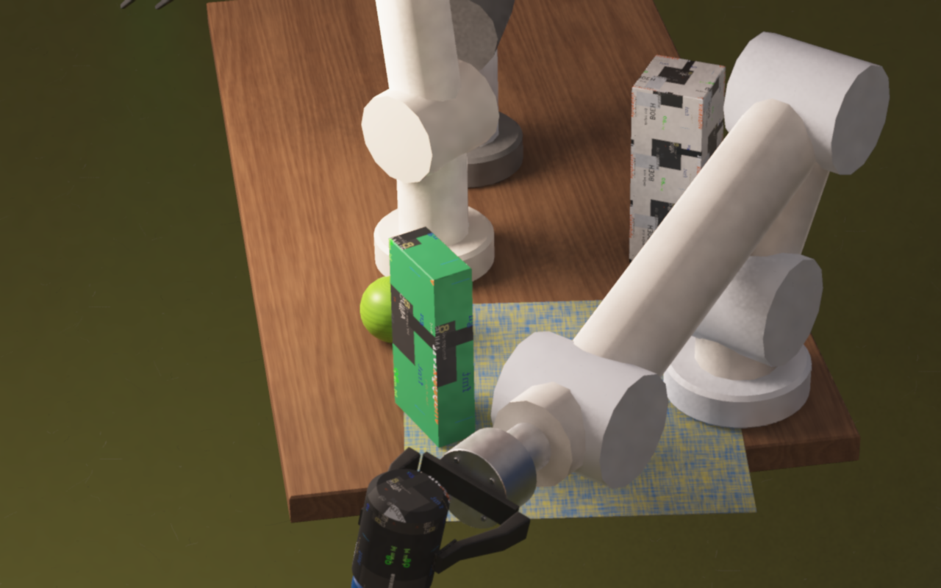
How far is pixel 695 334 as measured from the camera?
2368 millimetres

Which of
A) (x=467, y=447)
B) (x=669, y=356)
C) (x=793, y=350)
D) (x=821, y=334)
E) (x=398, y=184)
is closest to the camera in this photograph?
(x=467, y=447)

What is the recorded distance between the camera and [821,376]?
2.438 meters

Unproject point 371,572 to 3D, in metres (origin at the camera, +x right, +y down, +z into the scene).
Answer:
(-0.074, 0.208, 2.014)

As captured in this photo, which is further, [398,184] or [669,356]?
[398,184]

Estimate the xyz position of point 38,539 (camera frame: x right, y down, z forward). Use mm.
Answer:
(-581, 331, 3641)

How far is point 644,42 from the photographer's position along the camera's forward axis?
117.50 inches

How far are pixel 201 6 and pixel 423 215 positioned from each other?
8.190 ft

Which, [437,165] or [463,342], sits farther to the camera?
[437,165]

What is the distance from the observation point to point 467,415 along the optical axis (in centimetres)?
235.4

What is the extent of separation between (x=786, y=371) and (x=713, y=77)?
11.96 inches

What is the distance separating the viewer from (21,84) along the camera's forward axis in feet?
15.499

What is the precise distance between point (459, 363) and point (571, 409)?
19.4cm

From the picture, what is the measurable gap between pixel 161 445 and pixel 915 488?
3.454 feet

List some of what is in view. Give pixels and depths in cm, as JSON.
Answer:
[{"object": "box", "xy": [432, 336], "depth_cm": 229.6}]

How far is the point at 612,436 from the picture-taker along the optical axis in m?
2.157

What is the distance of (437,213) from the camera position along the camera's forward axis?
2.547 m

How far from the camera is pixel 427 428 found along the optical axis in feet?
7.758
